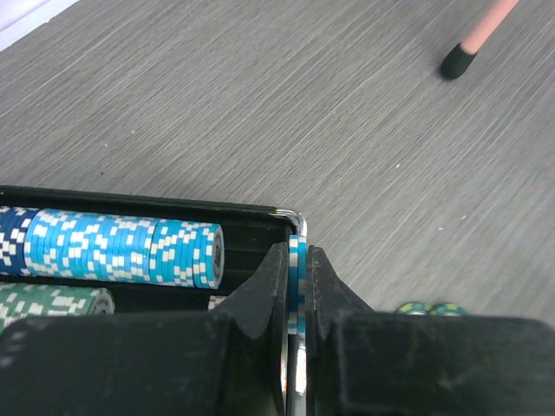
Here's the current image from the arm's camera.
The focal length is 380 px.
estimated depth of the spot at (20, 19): 29.3 centimeters.
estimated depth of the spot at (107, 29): 29.6 centimeters.
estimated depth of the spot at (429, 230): 27.5 centimeters.
